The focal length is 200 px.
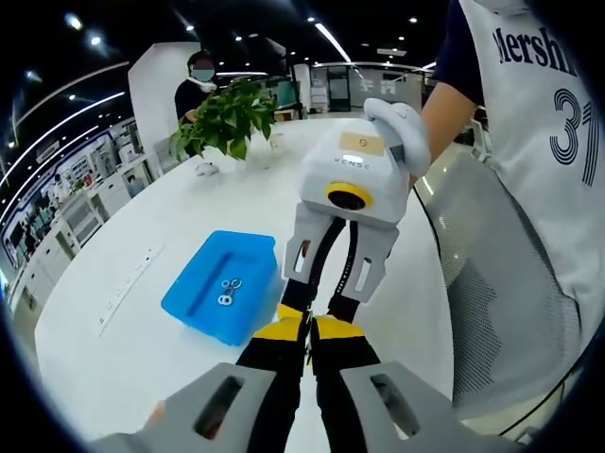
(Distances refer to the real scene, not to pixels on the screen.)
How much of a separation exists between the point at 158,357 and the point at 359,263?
1.008 ft

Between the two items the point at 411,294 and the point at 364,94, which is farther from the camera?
the point at 364,94

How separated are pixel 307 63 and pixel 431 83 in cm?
390.8

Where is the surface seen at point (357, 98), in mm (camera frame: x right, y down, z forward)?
(1622, -4085, 5201)

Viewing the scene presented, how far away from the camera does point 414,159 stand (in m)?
0.102

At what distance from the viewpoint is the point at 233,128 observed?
539 millimetres

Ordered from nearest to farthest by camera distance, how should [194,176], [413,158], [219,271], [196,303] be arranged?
[413,158] → [196,303] → [219,271] → [194,176]

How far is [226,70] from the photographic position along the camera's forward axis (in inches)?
149.83

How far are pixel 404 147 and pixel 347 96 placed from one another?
673.6 centimetres

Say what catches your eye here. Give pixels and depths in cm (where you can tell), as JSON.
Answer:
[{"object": "mesh chair", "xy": [500, 301]}, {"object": "leafy plant", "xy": [227, 117], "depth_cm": 48.6}, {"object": "white jersey", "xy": [540, 113]}, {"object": "blue container", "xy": [245, 260], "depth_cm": 33.2}]

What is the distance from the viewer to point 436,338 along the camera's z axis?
186mm

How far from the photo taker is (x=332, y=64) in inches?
184.81

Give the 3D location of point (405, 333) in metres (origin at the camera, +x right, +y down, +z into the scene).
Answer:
(0.123, 0.132, 0.202)

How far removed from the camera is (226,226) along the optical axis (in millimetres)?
422

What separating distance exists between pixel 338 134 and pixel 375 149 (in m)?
0.024

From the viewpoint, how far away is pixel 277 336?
0.085 m

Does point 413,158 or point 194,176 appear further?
point 194,176

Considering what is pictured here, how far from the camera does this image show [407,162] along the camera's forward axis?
0.355 ft
